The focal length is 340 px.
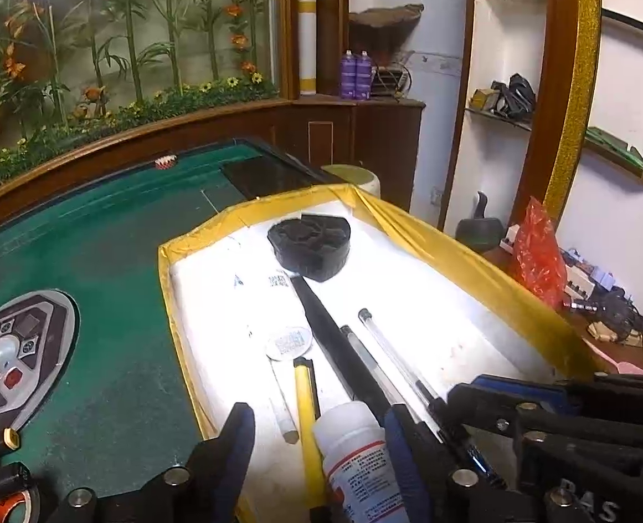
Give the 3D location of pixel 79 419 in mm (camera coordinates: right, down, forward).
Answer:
(-157, 93, 160)

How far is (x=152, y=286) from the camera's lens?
10.68 inches

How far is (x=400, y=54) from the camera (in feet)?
4.730

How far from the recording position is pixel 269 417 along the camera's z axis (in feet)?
0.547

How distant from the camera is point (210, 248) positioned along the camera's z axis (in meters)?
0.278

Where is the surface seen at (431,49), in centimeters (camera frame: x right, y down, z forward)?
(49.4, -100.0, 129.3)

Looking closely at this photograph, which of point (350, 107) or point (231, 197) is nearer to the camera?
point (231, 197)

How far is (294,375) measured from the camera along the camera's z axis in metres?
0.188

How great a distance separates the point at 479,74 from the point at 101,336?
126.9cm

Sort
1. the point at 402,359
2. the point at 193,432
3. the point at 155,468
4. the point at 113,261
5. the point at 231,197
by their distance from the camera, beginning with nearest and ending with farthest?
the point at 155,468 → the point at 193,432 → the point at 402,359 → the point at 113,261 → the point at 231,197

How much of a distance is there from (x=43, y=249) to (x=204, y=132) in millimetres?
965

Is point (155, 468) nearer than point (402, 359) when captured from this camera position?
Yes

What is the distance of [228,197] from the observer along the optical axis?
41.8 cm

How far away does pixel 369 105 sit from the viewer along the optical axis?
132.2 centimetres

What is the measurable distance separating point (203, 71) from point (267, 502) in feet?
4.704

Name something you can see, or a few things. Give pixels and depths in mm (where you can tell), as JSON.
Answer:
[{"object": "round control panel", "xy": [3, 360]}, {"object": "white pill bottle", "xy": [363, 471], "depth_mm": 110}, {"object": "tape roll", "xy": [6, 521]}, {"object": "white foam tray", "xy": [180, 290]}]

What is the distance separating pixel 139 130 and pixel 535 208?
1290mm

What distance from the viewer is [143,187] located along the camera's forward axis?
475mm
